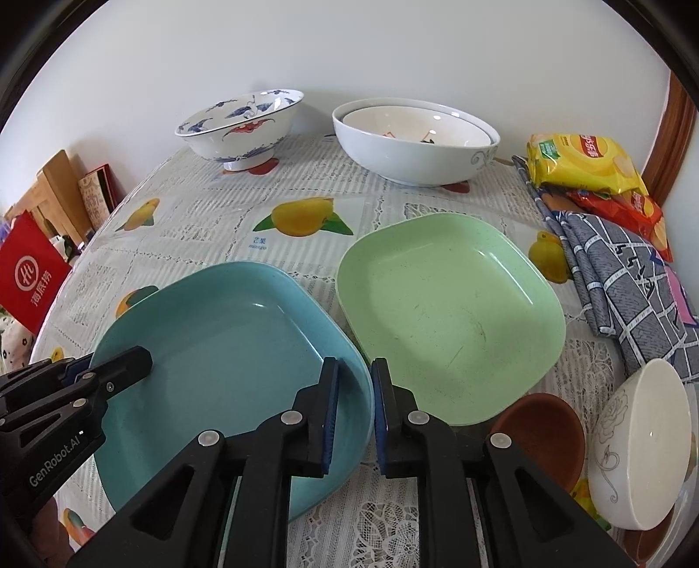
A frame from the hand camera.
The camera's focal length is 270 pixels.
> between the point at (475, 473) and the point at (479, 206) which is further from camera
the point at (479, 206)
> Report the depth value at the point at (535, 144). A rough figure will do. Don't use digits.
two hundred sixty-six millimetres
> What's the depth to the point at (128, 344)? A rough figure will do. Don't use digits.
one hundred twenty-five millimetres
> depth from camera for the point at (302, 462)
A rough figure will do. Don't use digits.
sixty-two millimetres
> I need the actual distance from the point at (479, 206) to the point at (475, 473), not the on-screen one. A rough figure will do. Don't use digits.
two hundred sixty-four millimetres
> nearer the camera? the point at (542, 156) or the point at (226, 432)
the point at (226, 432)
